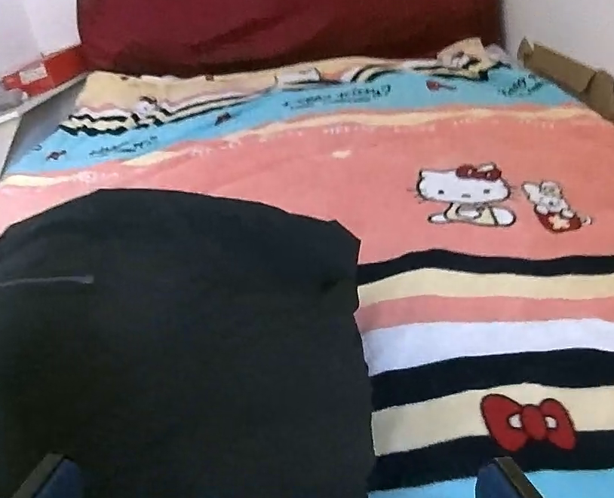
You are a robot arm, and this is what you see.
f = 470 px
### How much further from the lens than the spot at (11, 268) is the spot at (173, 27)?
about 3.6 feet

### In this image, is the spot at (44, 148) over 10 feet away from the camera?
no

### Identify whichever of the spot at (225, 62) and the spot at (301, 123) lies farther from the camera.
the spot at (225, 62)

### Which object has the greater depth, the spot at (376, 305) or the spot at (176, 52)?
the spot at (176, 52)

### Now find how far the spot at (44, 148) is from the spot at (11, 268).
about 3.5 feet

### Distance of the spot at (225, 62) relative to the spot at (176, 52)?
about 0.6 feet

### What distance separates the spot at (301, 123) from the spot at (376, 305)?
about 2.1 feet

